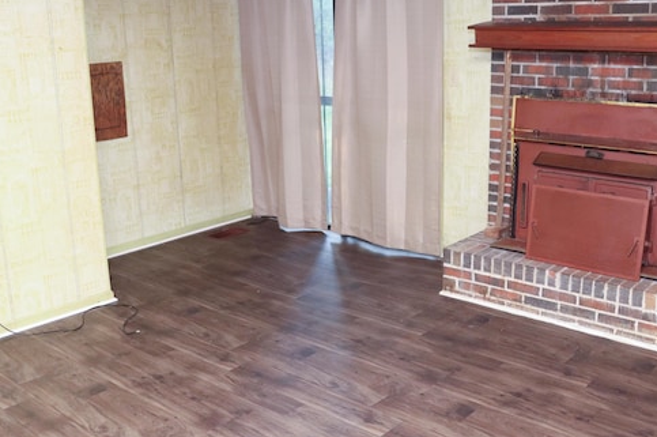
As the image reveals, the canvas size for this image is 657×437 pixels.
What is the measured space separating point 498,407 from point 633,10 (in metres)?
2.10

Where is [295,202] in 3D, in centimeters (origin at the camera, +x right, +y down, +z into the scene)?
(-24, -12, 551)

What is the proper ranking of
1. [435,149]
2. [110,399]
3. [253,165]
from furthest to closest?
[253,165]
[435,149]
[110,399]

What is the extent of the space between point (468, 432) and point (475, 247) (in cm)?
151

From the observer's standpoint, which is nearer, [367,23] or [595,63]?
[595,63]

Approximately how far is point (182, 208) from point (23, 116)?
1859 mm

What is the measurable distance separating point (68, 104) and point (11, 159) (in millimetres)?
421

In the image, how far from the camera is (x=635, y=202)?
3555 millimetres

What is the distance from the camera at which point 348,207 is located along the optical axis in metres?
5.21

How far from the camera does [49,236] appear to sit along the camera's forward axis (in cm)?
402

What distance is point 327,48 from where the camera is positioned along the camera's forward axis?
5.26 metres

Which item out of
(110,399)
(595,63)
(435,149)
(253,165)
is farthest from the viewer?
(253,165)

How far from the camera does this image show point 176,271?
4783 millimetres

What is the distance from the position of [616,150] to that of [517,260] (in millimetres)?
753

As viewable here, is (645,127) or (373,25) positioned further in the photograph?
(373,25)

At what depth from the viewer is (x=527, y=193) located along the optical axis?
408 cm

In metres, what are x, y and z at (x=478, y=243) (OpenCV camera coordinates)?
(0.85, 0.14, 4.28)

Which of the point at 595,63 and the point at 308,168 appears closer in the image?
the point at 595,63

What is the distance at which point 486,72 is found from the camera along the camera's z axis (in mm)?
4393

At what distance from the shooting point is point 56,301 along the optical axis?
13.5ft

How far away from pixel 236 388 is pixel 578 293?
5.71 feet

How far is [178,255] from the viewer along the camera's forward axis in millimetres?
5103

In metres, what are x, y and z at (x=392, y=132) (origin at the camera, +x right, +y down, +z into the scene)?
(0.41, -0.55, 4.80)
